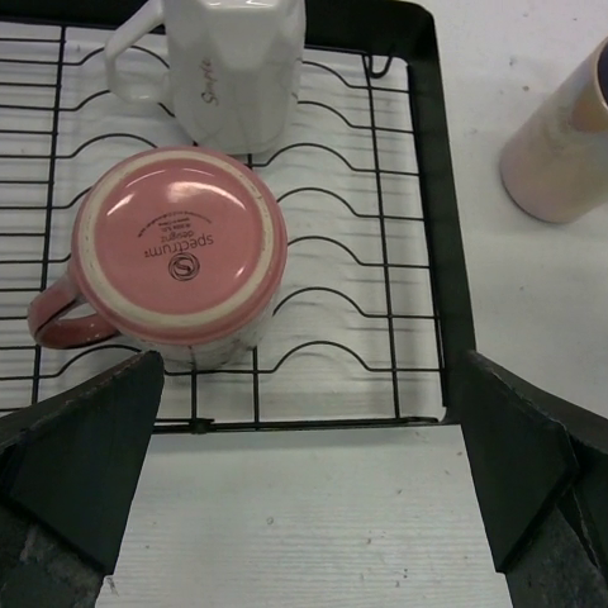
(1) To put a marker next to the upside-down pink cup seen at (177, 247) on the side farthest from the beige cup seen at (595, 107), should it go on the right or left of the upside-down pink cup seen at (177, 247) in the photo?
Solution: left
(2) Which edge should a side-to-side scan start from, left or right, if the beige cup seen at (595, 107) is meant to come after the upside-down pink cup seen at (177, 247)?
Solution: left
